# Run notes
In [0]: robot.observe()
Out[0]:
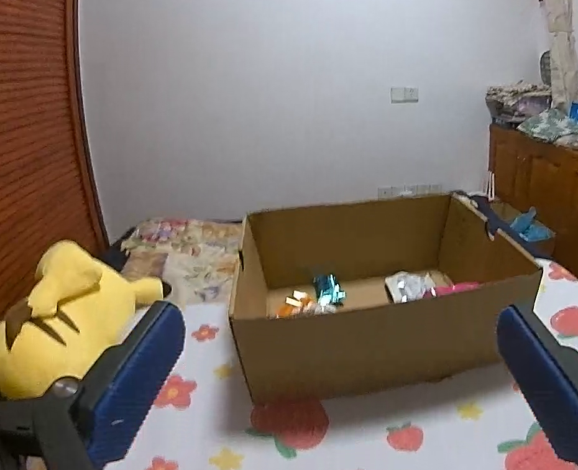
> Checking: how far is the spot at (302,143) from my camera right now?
About 7.0 feet from the camera.
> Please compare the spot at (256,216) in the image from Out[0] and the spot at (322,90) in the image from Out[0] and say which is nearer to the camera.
Should be the spot at (256,216) in the image from Out[0].
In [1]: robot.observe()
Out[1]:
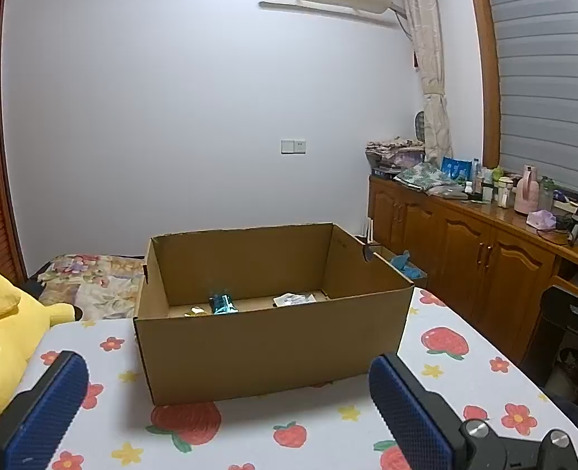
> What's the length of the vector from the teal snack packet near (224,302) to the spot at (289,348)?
Around 0.7 feet, point to point.
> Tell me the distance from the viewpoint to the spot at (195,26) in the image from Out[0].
It's 6.1 feet away.
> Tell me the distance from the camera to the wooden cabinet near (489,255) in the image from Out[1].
About 4.6 feet from the camera.
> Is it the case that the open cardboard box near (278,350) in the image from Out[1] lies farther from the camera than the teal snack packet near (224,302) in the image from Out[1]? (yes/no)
No.
